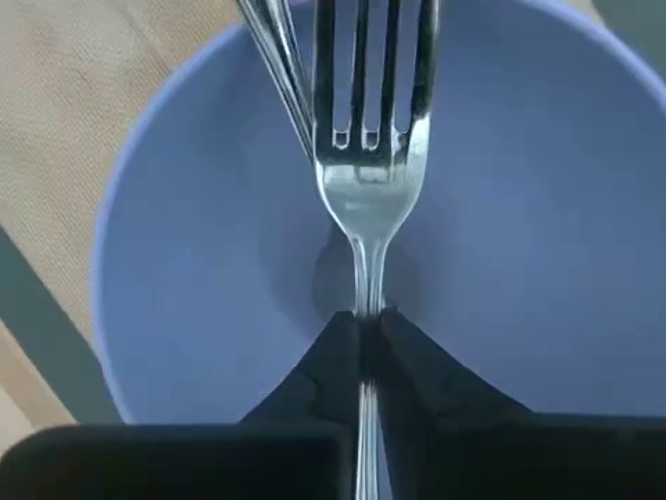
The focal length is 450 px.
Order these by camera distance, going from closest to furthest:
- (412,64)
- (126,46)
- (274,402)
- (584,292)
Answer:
(274,402)
(412,64)
(584,292)
(126,46)

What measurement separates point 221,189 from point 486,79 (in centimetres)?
8.4

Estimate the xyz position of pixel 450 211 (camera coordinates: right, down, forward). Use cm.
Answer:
(4.1, -1.3, 16.0)

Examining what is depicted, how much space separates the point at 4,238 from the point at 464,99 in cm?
19.1

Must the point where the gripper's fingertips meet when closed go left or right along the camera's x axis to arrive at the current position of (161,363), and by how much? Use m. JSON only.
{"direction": "left", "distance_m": 0.055}

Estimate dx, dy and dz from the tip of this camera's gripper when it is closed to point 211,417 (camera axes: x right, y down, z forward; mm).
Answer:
(-43, 29, 19)

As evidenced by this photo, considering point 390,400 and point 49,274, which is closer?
point 390,400

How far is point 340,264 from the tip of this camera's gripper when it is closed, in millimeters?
61

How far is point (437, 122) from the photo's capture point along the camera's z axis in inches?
5.81

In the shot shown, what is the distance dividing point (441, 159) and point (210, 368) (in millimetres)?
102

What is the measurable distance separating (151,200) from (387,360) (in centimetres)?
7.7

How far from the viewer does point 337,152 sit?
4.15 inches

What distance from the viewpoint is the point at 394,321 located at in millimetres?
97

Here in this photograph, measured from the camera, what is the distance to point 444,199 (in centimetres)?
16.0

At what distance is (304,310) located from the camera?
171 mm

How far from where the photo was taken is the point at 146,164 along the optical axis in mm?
113

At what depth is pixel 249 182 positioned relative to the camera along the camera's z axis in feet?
0.475

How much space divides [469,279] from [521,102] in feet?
0.204

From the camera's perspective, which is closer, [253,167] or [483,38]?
[483,38]

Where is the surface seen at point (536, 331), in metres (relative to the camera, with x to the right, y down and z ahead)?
(0.064, 0.026, 0.142)

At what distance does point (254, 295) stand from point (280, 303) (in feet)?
0.039

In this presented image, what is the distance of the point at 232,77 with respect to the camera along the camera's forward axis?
0.379 feet

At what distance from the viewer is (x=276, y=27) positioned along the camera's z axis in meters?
0.102

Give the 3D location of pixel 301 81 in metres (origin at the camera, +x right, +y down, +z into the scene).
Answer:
(-0.007, -0.040, 0.106)

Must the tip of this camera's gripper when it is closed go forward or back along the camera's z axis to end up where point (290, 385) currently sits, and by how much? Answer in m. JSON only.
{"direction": "back", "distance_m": 0.042}

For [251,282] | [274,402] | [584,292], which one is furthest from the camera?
[251,282]

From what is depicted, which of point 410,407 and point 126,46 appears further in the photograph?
point 126,46
